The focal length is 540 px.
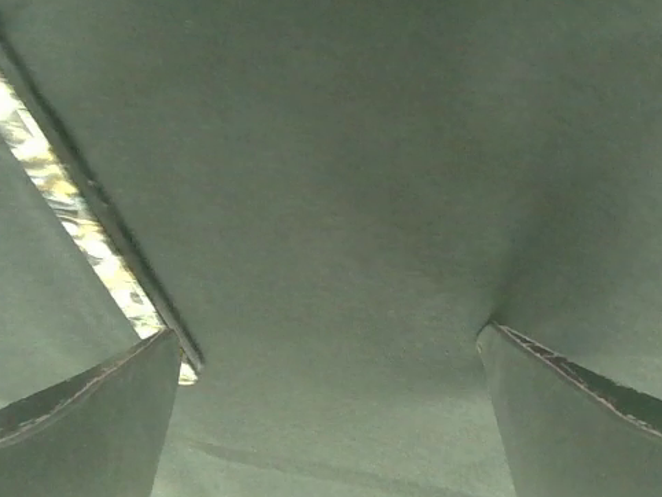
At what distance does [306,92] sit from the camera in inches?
5.19

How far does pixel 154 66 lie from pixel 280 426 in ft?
0.442

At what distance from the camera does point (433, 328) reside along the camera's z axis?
6.29 inches

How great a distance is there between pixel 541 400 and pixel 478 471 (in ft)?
0.313

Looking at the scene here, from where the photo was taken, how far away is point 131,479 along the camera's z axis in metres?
0.112

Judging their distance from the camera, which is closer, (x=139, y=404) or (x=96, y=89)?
(x=139, y=404)

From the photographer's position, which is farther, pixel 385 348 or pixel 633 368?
pixel 385 348

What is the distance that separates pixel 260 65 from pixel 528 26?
6.1cm

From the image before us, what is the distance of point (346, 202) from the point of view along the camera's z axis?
5.65 inches

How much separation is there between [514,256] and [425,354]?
0.045 meters

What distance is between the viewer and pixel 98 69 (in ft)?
0.468

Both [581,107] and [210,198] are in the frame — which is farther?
[210,198]

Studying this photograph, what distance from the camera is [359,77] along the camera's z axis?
0.127 meters

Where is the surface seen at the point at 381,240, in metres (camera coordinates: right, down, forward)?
(0.014, -0.002, 0.148)

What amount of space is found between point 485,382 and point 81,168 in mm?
138

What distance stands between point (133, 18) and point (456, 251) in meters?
0.100

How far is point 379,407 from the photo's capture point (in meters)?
0.185

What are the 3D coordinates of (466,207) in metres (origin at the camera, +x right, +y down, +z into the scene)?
(0.034, -0.010, 0.136)

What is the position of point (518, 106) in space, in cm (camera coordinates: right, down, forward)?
(4.1, -3.1, 11.9)

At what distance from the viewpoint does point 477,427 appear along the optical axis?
0.176 m

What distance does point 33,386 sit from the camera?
223 millimetres

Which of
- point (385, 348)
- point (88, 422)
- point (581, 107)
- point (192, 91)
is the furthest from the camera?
point (385, 348)

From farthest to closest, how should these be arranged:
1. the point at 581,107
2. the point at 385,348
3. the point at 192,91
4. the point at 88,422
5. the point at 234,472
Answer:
the point at 234,472, the point at 385,348, the point at 192,91, the point at 581,107, the point at 88,422
